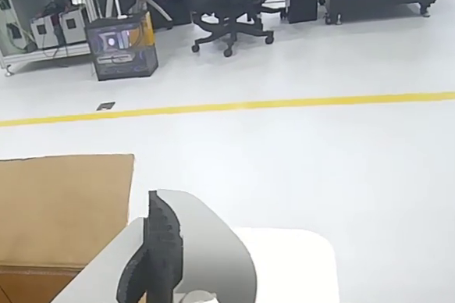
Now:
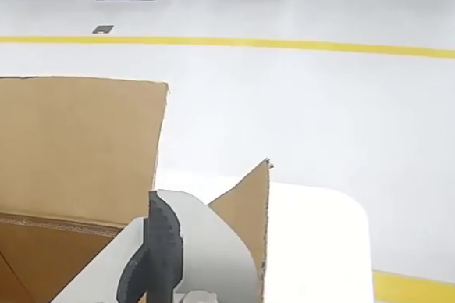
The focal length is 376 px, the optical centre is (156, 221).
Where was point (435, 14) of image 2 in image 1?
[411, 61]
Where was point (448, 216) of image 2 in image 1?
[447, 248]
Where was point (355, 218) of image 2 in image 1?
[323, 252]
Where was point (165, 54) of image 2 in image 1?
[164, 122]
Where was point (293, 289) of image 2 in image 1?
out of view
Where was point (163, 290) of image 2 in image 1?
on the gripper
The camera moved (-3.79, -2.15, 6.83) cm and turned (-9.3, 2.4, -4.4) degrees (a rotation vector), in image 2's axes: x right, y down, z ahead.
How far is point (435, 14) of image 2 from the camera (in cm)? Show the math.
Match in image 1: (411, 61)
Lens distortion: too large to triangulate
Depth ≈ 212.4 cm
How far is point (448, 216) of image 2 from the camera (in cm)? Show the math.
Match in image 1: (447, 248)
Lens distortion: too large to triangulate
Depth ≈ 120.4 cm
